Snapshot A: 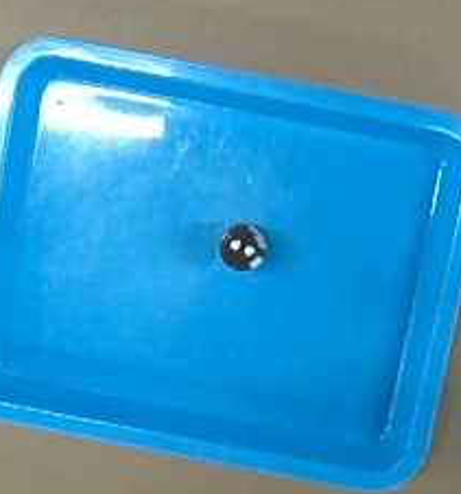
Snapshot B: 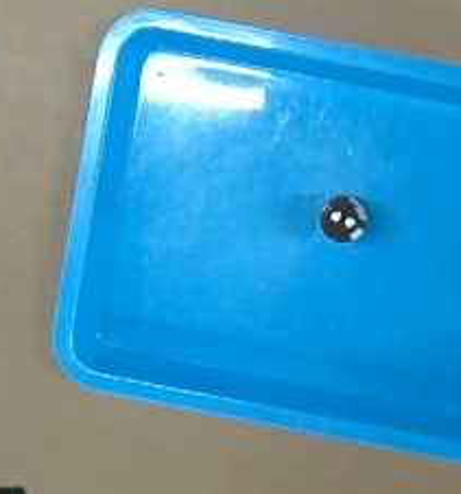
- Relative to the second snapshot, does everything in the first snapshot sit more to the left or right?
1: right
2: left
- 2
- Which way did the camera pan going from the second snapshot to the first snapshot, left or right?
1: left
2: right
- 2
